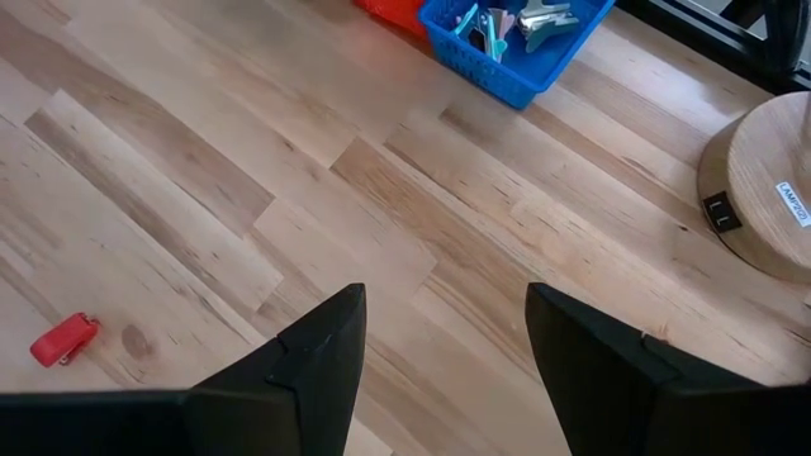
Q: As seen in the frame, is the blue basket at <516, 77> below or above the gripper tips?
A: Above.
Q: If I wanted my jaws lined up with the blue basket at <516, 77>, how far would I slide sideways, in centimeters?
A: 6.2 centimeters to the right.
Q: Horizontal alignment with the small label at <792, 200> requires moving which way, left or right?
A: Right.
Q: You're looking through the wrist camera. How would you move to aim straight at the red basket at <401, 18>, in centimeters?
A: 2.1 centimeters to the left and 10.0 centimeters up.
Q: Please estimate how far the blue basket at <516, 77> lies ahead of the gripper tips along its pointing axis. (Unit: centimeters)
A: 21.3 centimeters.
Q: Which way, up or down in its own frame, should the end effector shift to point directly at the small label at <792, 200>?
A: Down.
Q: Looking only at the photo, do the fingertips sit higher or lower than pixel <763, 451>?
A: Higher.
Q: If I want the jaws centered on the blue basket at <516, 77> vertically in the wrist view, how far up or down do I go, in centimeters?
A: 5.3 centimeters up.
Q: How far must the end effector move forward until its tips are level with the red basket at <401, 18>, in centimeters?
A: 28.8 centimeters.
